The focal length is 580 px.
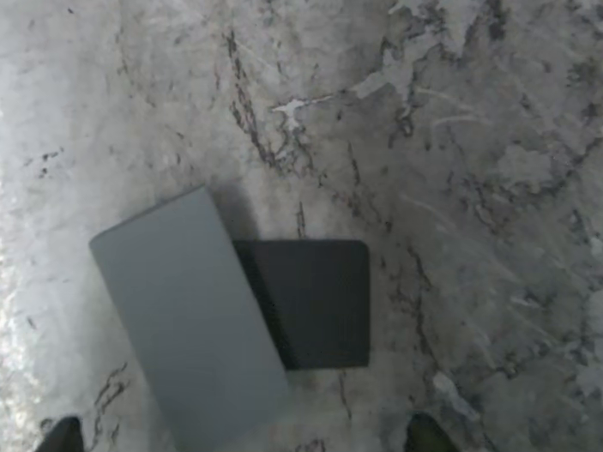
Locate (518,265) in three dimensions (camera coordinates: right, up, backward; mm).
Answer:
(52, -8, -150)

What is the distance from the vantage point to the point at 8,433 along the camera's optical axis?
13.0cm

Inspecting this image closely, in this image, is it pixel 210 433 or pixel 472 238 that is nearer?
pixel 210 433

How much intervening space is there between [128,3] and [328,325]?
8.1cm

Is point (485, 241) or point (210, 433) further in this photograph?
point (485, 241)

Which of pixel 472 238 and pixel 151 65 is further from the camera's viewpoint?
pixel 472 238

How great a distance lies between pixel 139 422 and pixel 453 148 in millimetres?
94

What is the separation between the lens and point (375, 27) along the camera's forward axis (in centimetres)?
13.5

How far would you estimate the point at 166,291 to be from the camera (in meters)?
0.117

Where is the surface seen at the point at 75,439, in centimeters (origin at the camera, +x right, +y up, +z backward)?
(-3.6, -3.0, -9.3)

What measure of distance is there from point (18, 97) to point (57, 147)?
1.4 centimetres

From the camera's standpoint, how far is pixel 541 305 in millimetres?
153

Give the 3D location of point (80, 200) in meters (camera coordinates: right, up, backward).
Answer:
(-0.050, 0.006, -0.126)

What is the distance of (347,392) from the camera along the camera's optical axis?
14.5cm

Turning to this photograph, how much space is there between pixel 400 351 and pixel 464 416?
0.072 feet

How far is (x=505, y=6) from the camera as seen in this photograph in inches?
5.56

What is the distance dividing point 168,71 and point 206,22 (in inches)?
0.54

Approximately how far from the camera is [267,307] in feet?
0.426

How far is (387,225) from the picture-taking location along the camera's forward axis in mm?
142

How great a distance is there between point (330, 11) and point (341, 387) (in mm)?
83

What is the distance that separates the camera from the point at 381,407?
5.80 inches
